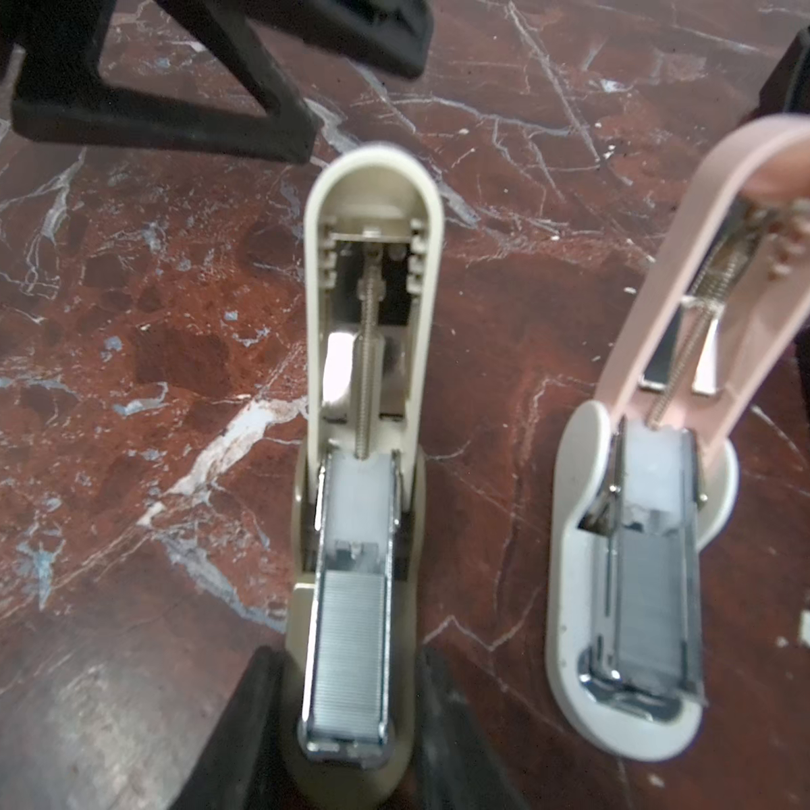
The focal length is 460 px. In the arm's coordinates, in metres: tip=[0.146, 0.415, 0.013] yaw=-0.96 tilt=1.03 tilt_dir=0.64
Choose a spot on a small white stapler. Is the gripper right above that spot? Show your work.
Small white stapler: pixel (786, 195)
Spot straight below the gripper: (335, 668)
Gap right in the picture ≈ 0.077 m
Gap up in the picture ≈ 0.059 m
Picture right, in the arm's axes = (cos(yaw), sin(yaw)) = (cos(-0.96), sin(-0.96)) = (0.574, -0.819)
Picture up, in the arm's axes = (-sin(yaw), cos(yaw)) = (0.819, 0.574)
Move = gap right * picture right + gap up * picture up = 0.077 * (0.574, -0.819) + 0.059 * (0.819, 0.574) = (0.093, -0.029) m
New position = tip + move = (0.146, 0.415) + (0.093, -0.029) = (0.239, 0.386) m
Length of the move = sqrt(0.093^2 + (-0.029)^2) = 0.097 m
Lined up (within 0.02 m)? 0.097 >= 0.02, so no
